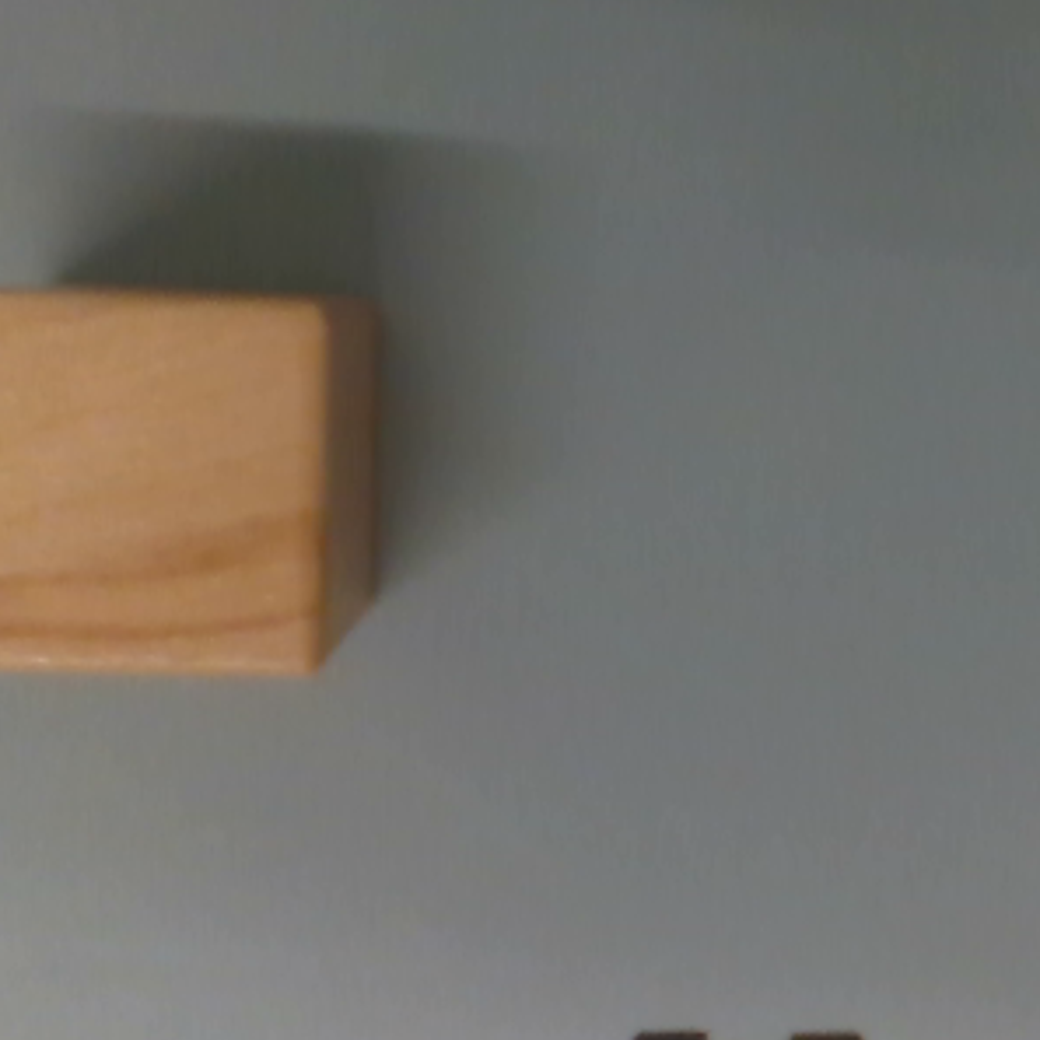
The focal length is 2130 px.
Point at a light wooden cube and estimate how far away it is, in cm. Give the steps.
Position in the image: (145, 488)
Endpoints: (149, 674), (158, 292)
Size in the image = √((158 − 149)² + (674 − 292)²) = 382 px
Physical size ≈ 4.4 cm
Distance = focal length × physical size ÷ size in the image = 2130 × 4.4 ÷ 382 = 24.5 cm
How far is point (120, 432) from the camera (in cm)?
24.8
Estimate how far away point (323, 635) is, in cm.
25.2
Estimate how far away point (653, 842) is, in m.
0.294
